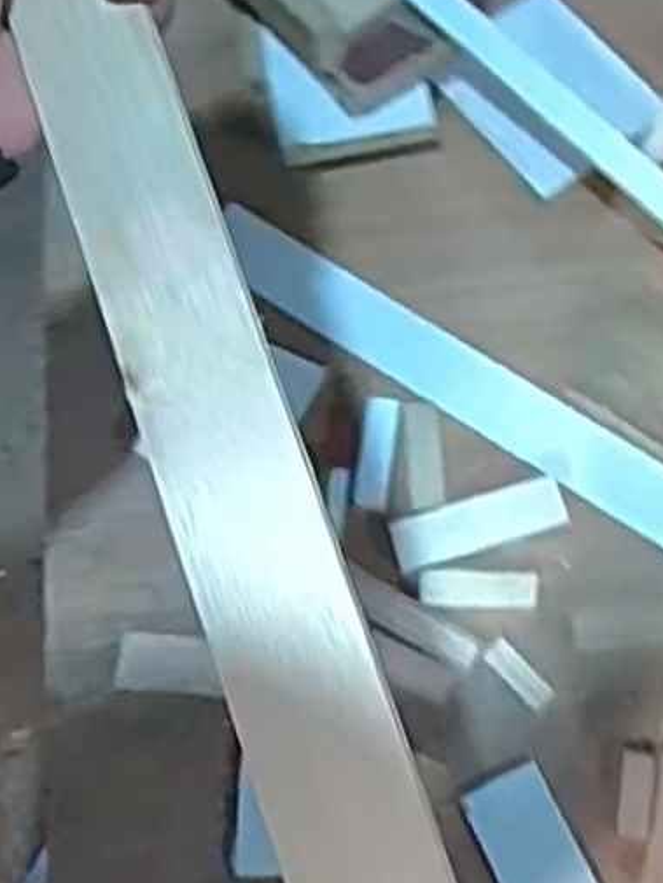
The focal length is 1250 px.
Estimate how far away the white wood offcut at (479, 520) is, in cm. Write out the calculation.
Edges: (393, 551), (564, 499)
Actual size ~ 9.8 cm
Apparent size = sqrt((564 - 393)**2 + (551 - 499)**2) = 179 px
Distance from the camera = focal length * actual size / apparent size = 1250 * 9.8 / 179 = 68.4 cm
